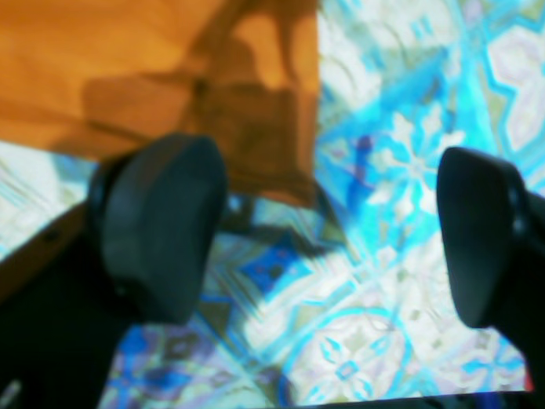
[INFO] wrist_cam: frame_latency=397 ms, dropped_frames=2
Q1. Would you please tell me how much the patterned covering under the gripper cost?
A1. I'm afraid its price can't be told from the photo.

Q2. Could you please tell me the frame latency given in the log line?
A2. 397 ms

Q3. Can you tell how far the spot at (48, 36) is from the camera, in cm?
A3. Around 15.8 centimeters

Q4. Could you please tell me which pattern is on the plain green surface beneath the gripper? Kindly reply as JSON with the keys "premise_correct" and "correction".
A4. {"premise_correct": false, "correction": "The surface beneath the gripper is not plain green; it has a blue and white tile-like pattern."}

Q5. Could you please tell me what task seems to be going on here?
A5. The gripper seems to be handling or about to handle a piece of fabric on a patterned surface.

